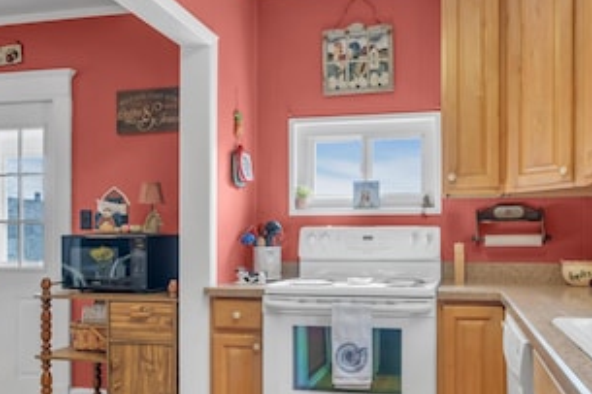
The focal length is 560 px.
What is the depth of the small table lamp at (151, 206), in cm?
316.1
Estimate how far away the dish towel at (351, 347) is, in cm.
242.0
